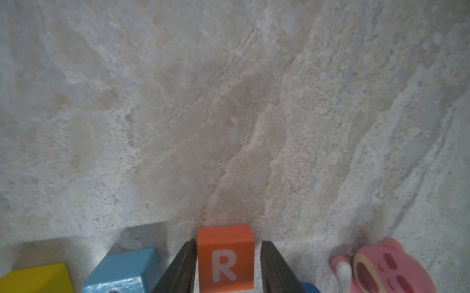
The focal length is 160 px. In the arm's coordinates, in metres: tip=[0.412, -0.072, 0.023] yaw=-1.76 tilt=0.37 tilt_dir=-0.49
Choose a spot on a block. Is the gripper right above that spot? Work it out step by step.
Block: at (226, 243)
Spot straight below the gripper: (228, 249)
Offset right in the image ≈ -0.002 m
Offset up in the image ≈ 0.008 m
Image right, in the arm's axes = (cos(yaw), sin(yaw)) = (cos(-1.76), sin(-1.76)) = (-0.188, -0.982)
Image up, in the arm's axes = (-sin(yaw), cos(yaw)) = (0.982, -0.188)
Move = offset right * image right + offset up * image up = -0.002 * (-0.188, -0.982) + 0.008 * (0.982, -0.188) = (0.008, 0.000) m
Goal = tip + move = (0.412, -0.072) + (0.008, 0.000) = (0.420, -0.072) m
Length of the move = sqrt(0.008^2 + 0.000^2) = 0.008 m
Lined up (within 0.02 m)? 0.008 < 0.02, so yes
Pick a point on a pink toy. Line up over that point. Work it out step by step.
Pink toy: at (387, 271)
Spot straight below the gripper: (228, 249)
Offset right in the image ≈ 0.086 m
Offset up in the image ≈ -0.007 m
Image right, in the arm's axes = (cos(yaw), sin(yaw)) = (cos(-1.76), sin(-1.76)) = (-0.188, -0.982)
Image up, in the arm's axes = (-sin(yaw), cos(yaw)) = (0.982, -0.188)
Move = offset right * image right + offset up * image up = 0.086 * (-0.188, -0.982) + (-0.007) * (0.982, -0.188) = (-0.023, -0.083) m
Goal = tip + move = (0.412, -0.072) + (-0.023, -0.083) = (0.389, -0.155) m
Length of the move = sqrt((-0.023)^2 + (-0.083)^2) = 0.086 m
Lined up to begin with (within 0.02 m)? 0.086 >= 0.02, so no
